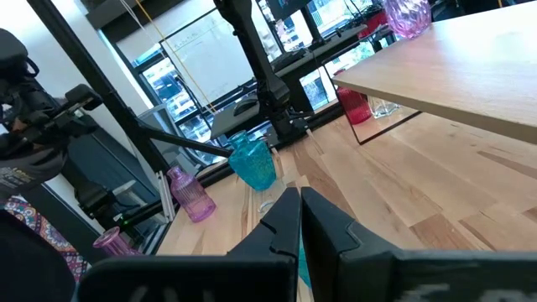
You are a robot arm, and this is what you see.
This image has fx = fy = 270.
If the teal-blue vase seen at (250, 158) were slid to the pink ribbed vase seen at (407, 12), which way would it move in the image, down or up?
up
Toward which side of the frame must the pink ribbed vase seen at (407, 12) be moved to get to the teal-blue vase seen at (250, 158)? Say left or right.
left
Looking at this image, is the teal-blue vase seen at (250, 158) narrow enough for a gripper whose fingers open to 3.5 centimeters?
no
